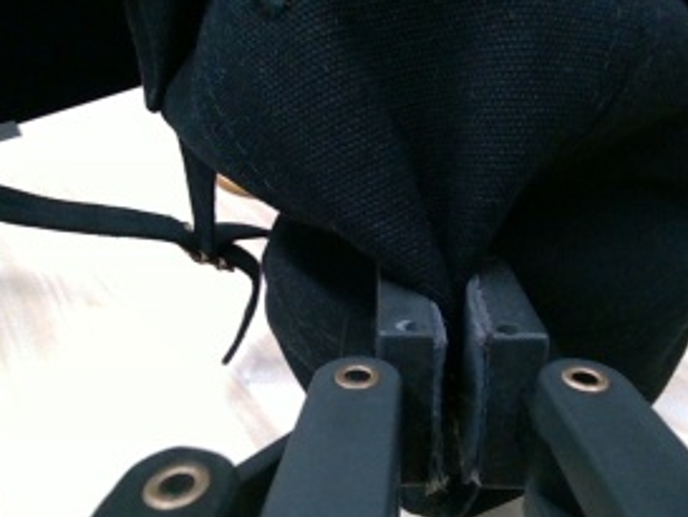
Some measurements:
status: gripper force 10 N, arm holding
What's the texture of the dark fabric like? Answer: It has a coarse, canvas-like weave.
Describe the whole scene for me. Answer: The gripper's two jaws are closed on a fold of dark woven fabric, which looks like part of a bag. Thin dark straps joined at a small buckle hang off to the left. Behind it all is a pale, brightly lit surface.
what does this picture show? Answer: A gripper pinching a dark fabric item, possibly a bag, with straps hanging at its left over a pale surface.
the point near (86, 225) further than 10 centimetres from cam
Return a boolean. Answer: true
How far does the spot at pixel (250, 104) lie from the point of view of this shot? Answer: 8.4 centimetres
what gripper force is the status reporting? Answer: It's reporting 10 N.
